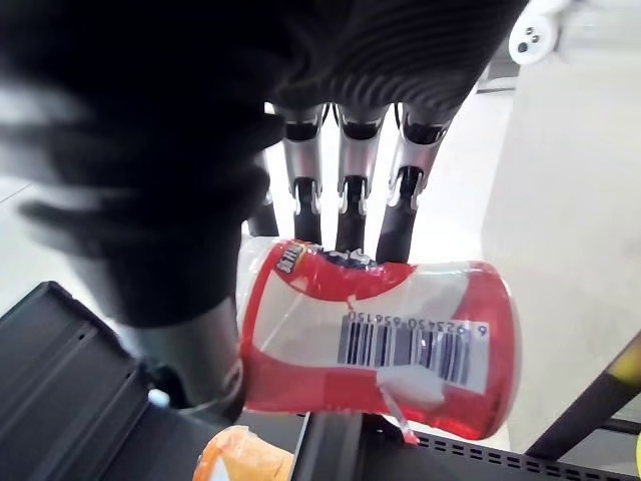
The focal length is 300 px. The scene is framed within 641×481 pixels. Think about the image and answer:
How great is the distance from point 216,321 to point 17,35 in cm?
5.5

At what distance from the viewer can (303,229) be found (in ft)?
0.530

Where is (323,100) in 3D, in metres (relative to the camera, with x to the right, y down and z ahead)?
(0.003, -0.040, 0.081)

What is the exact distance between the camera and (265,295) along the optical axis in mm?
96

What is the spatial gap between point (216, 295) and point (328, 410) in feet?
0.184

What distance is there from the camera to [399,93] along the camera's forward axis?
3.01 inches

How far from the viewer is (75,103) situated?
3.9 cm

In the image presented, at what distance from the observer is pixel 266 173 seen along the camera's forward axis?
6.2cm

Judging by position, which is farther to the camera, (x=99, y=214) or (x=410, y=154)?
(x=410, y=154)

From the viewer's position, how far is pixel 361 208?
0.508ft

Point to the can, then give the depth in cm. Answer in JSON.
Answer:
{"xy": [382, 347], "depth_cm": 9.1}

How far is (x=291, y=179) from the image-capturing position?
0.147m

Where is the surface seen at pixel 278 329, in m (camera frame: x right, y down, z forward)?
(-0.011, 0.024, 0.094)

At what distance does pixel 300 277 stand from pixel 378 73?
6.1 cm

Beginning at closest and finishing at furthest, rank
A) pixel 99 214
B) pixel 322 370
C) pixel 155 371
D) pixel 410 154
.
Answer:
pixel 99 214 < pixel 155 371 < pixel 322 370 < pixel 410 154

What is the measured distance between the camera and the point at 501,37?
0.064 meters

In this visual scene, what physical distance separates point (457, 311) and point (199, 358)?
2.89 inches

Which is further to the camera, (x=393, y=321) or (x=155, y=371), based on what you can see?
(x=393, y=321)
